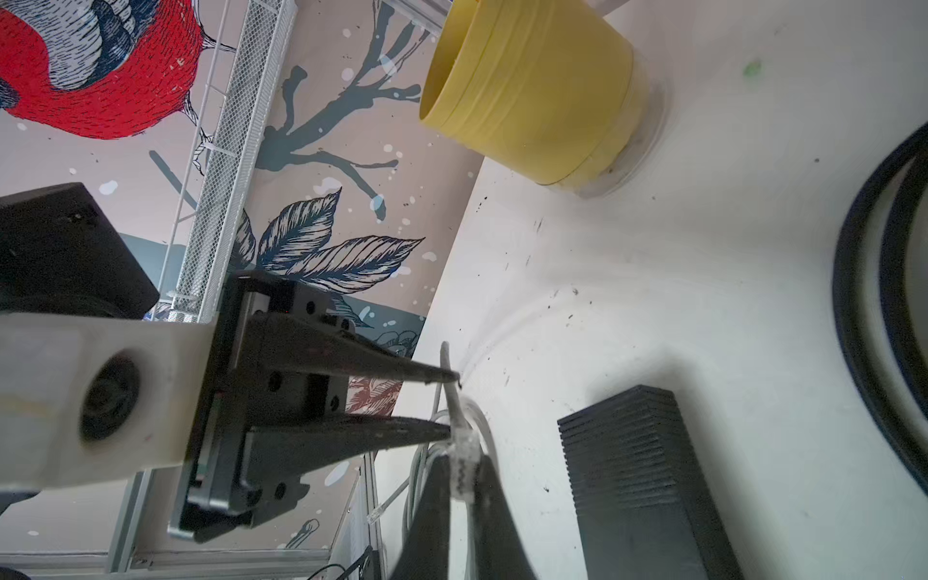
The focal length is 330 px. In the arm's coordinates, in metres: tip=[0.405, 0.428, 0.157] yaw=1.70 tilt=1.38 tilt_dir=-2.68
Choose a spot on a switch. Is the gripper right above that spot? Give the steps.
Switch: pixel (643, 477)
Going straight down, the gripper lands at: (694, 509)
Offset right in the image ~ -0.016 m
Offset up in the image ~ 0.014 m
Image right, in the arm's axes = (cos(yaw), sin(yaw)) = (cos(1.70), sin(1.70)) = (-0.129, 0.992)
Image up, in the arm's axes = (-sin(yaw), cos(yaw)) = (-0.992, -0.129)
Move = offset right * image right + offset up * image up = -0.016 * (-0.129, 0.992) + 0.014 * (-0.992, -0.129) = (-0.012, -0.018) m
Target = tip + move = (0.405, 0.428) + (-0.012, -0.018) = (0.393, 0.410) m
Length of the move = sqrt((-0.012)**2 + (-0.018)**2) = 0.022 m
Lined up (within 0.02 m)? 0.022 >= 0.02, so no
